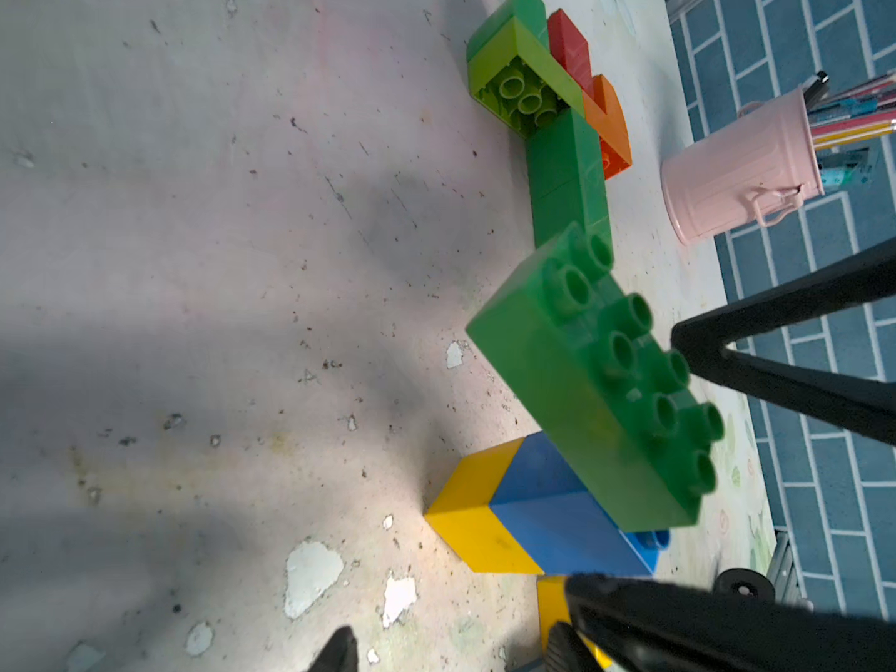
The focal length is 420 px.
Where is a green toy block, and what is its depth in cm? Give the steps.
Location: (523, 86)
Edge pixels: (484, 45), (554, 119)
Size in the image = sqrt((554 - 484)^2 + (119 - 45)^2) = 102 px
Real size ≈ 5.5 cm
Distance = focal length * real size / size in the image = 420 * 5.5 / 102 = 22.6 cm
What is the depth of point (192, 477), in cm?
11.2
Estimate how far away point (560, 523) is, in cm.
12.7
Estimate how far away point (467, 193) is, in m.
0.210
